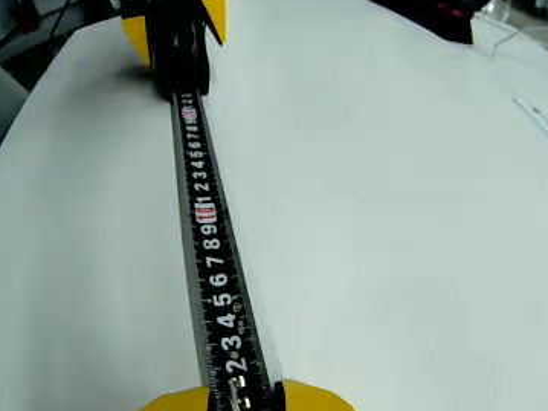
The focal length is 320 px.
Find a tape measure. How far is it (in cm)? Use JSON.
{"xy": [228, 339], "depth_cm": 12.9}
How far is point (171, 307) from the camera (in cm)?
15.3
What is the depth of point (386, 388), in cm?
12.2
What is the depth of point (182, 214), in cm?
18.3
